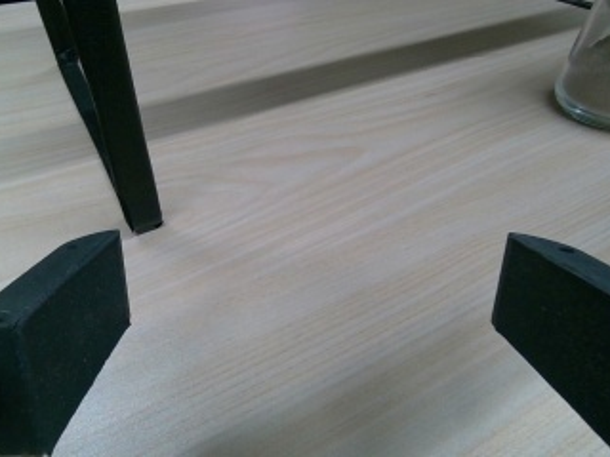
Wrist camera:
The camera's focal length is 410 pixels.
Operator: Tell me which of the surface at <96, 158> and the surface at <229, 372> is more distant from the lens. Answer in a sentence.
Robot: The surface at <96, 158> is deeper.
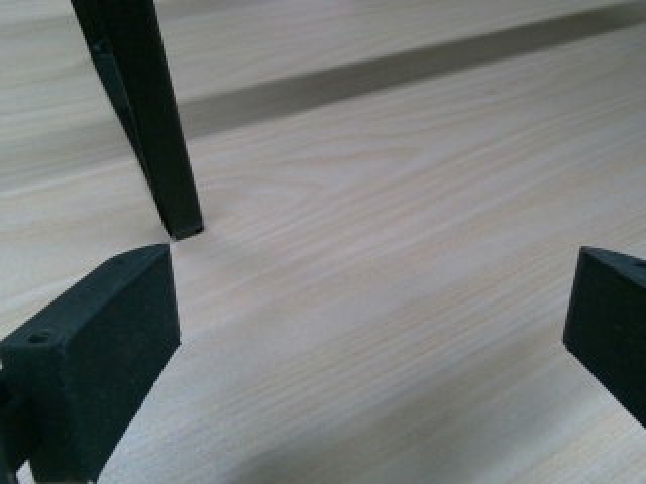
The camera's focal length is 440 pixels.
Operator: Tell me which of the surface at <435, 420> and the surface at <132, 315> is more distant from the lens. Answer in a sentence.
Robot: The surface at <435, 420> is deeper.
